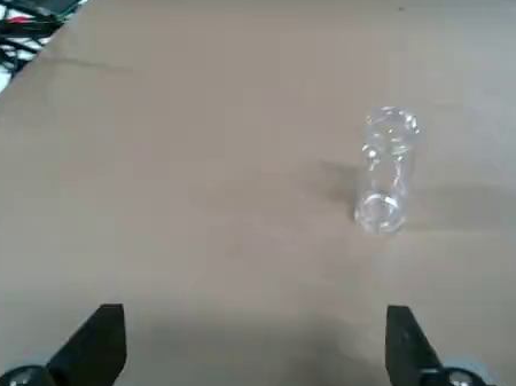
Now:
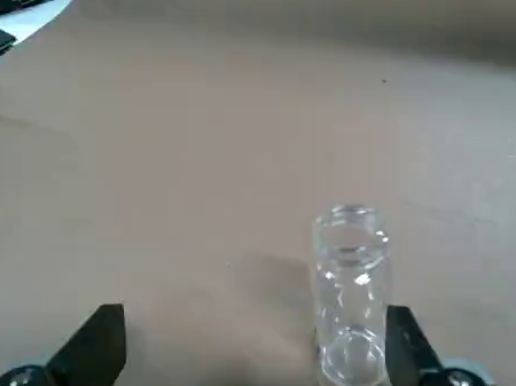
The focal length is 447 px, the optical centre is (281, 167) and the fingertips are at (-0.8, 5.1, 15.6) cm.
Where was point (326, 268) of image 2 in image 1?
[371, 148]
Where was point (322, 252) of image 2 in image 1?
[370, 137]
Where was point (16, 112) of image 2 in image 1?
[101, 58]
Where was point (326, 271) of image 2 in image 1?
[370, 150]
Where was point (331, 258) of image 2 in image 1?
[375, 141]
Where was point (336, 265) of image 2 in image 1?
[378, 146]
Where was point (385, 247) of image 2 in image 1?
[415, 139]
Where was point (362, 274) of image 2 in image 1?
[396, 156]
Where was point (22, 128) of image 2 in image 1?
[109, 70]
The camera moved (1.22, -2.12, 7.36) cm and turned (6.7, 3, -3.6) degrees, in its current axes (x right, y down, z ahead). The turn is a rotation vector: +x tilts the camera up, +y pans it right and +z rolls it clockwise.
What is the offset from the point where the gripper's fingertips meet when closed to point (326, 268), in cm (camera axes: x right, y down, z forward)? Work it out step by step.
In image 1: (371, 148)
Lens distortion: small
Corrected for the turn = (371, 148) rotated by (-6.7, -3, 3.6) degrees = (346, 205)
Shift in y = 205 − 268 = -63 px
Pixels from centre = 205 − 167 = 38 px
Depth = (focal length × move down − pixels from centre × move ahead) / shift = (447 × (-2.12) − 38 × 7.36) / (-63) = (-947.64 − 279.68) / (-63) = -1227.32 / (-63) = 19.5 cm
Right of the camera = (x − centre x) × depth / focal length = (326 − 281) × 19.5 / 447 = 2.0 cm
Down from the camera = (y − centre y) × depth / focal length = (268 − 167) × 19.5 / 447 = 4.4 cm
From the fingertips = (right, down, depth) − fingertips = (2.0, 4.4, 19.5) − (-0.8, 5.1, 15.6) = (2.8, -0.7, 3.9) cm
Is that point where the fingertips would close? no
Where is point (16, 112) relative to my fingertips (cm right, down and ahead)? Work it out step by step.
In image 1: (101, 58)
Lens distortion: small
Corrected for the turn = (101, 58) rotated by (-6.7, -3, 3.6) degrees = (83, 99)
Shift in x = 83 − 16 = 67 px
Pixels from centre = 83 − 281 = -198 px
Depth = (focal length × move right − pixels from centre × move ahead) / shift = (447 × 1.22 − (-198) × 7.36) / 67 = (545.34 − (-1457.28)) / 67 = 2002.62 / 67 = 29.9 cm
Right of the camera ≈ -18.0 cm
Down from the camera ≈ -3.7 cm
From the fingertips = (right, down, depth) − fingertips = (-18.0, -3.7, 29.9) − (-0.8, 5.1, 15.6) = (-17.2, -8.8, 14.3) cm
Is that point where the fingertips would close? no
